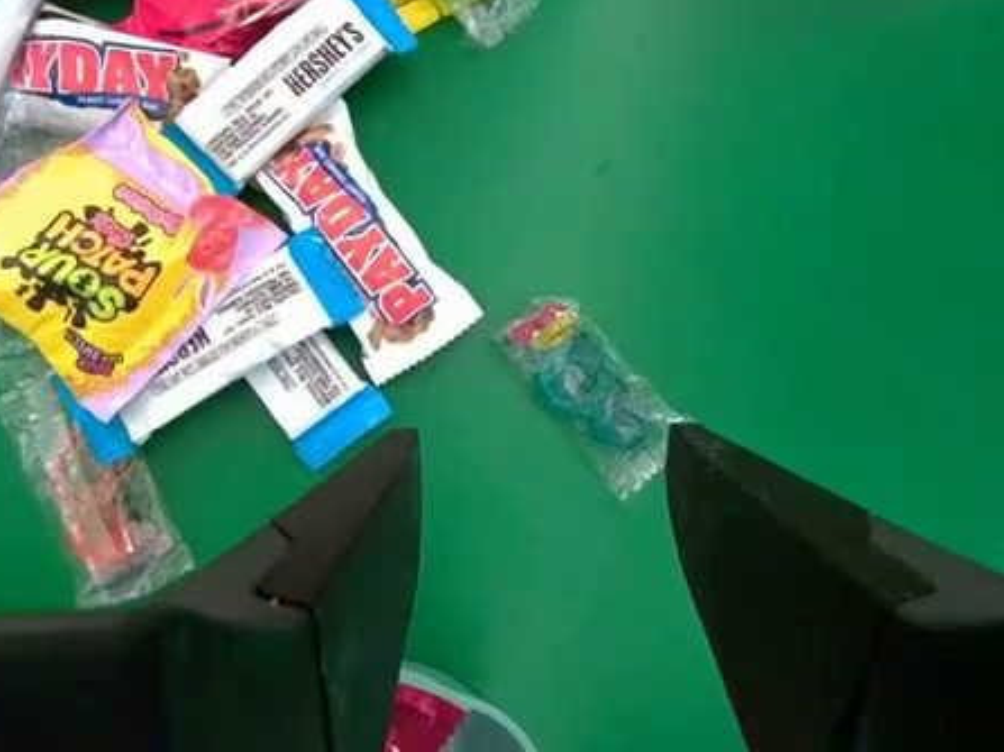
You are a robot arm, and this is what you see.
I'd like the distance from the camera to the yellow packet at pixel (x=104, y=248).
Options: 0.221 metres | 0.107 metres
0.221 metres
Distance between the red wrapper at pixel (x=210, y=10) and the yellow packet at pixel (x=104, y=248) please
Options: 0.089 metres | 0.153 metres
0.089 metres
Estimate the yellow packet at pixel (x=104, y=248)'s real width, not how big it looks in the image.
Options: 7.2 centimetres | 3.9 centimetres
7.2 centimetres
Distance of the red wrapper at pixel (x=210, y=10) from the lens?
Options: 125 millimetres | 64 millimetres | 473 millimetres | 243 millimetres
243 millimetres
